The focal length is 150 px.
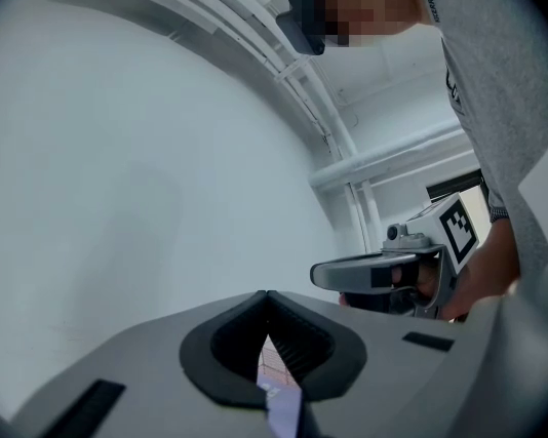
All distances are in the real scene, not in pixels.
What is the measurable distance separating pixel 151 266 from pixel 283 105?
1817mm

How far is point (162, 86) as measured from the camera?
17.74 inches

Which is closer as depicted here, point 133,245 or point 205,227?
point 133,245

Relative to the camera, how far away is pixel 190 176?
0.518m

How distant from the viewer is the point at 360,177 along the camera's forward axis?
4.176 ft

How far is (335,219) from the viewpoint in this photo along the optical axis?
1708mm

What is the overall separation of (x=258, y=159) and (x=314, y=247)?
777 mm

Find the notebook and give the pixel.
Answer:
[284,414]

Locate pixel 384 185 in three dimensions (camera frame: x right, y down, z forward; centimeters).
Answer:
(113.5, -33.8, 139.9)

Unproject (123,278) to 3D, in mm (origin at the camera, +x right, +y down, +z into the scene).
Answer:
(-385, 159, 284)

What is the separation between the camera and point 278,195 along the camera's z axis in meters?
0.970

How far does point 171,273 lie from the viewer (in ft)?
1.308

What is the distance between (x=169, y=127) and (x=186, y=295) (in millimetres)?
618

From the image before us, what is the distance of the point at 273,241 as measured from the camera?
2.722 feet

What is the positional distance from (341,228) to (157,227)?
65.87 inches

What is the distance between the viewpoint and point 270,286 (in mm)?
736

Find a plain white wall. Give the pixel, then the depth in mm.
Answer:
[141,161], 373 mm

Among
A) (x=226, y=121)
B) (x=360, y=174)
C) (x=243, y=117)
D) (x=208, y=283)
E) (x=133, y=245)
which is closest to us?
(x=133, y=245)

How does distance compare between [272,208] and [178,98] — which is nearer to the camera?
[178,98]
